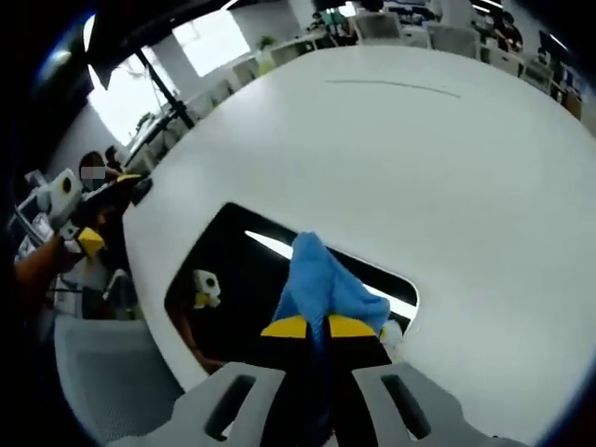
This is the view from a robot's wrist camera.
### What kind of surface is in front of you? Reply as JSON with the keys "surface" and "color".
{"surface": "table", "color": "white"}

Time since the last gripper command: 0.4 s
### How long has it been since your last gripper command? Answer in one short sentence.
It has been 0.4 seconds since the last gripper command.

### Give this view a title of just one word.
Wiping

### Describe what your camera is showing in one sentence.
A gripper with yellow-tipped fingers holds a blue cloth over a shiny black rectangular object on a white table, with chairs and people in the background.

### How far does the blue cleaning cloth at (x=321, y=284) sit from the surface at (x=196, y=205)? Use m.
I'd say 0.238 m.

